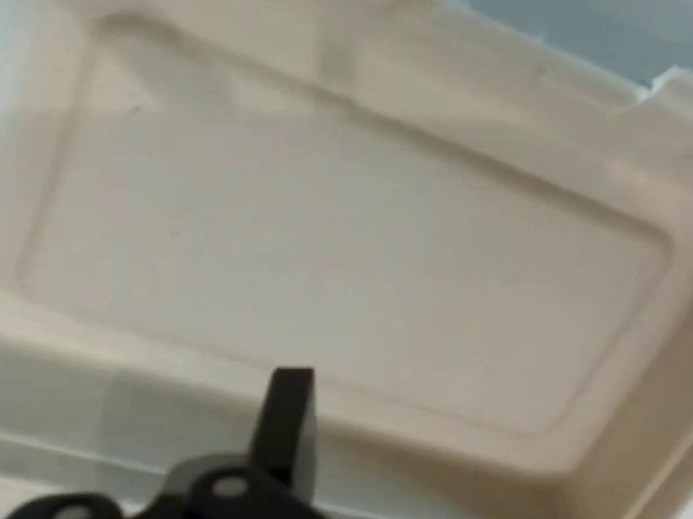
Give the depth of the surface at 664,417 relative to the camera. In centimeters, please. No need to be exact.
Approximately 26 centimeters

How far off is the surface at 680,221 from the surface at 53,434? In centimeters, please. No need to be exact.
Approximately 18 centimeters

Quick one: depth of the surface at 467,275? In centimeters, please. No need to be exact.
Approximately 25 centimeters

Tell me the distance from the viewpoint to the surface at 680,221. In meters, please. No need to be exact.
Approximately 0.24 meters

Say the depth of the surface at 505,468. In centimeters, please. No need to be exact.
Approximately 28 centimeters

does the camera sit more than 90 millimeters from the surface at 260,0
Yes

